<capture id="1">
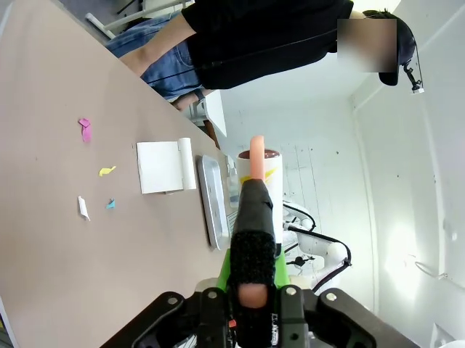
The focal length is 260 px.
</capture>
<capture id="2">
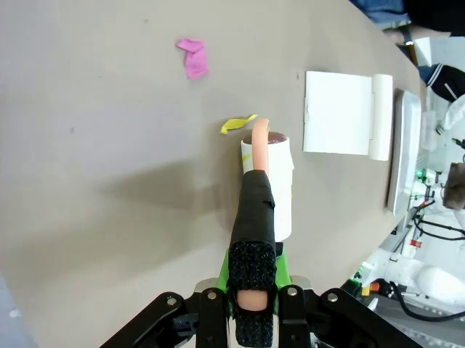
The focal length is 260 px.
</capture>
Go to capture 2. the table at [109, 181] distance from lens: 17.8 centimetres
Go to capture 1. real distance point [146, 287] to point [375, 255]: 422.3 centimetres
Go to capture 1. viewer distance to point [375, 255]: 371.6 centimetres
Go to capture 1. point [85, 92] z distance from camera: 34.1 centimetres
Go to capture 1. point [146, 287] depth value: 43.6 centimetres
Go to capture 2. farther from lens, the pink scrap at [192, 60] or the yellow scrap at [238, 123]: the yellow scrap
